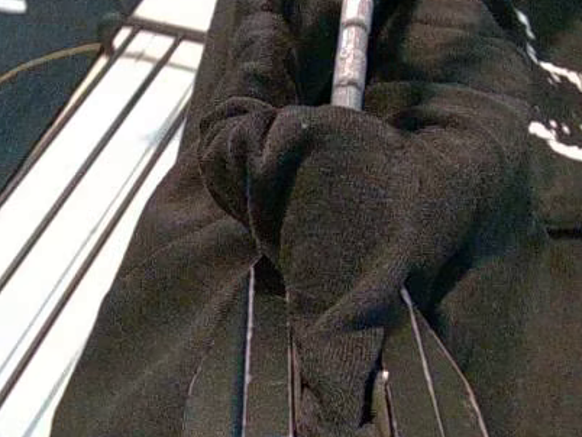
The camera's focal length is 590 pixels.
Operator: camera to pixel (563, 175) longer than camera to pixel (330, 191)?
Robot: yep
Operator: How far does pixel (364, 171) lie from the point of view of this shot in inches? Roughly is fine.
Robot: 3 in
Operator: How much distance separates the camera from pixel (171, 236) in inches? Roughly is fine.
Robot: 6 in
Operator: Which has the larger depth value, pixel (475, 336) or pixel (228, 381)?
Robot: pixel (475, 336)
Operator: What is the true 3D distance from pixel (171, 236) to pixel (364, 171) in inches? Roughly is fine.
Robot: 3 in
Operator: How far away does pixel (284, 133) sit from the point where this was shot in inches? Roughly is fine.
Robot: 3 in
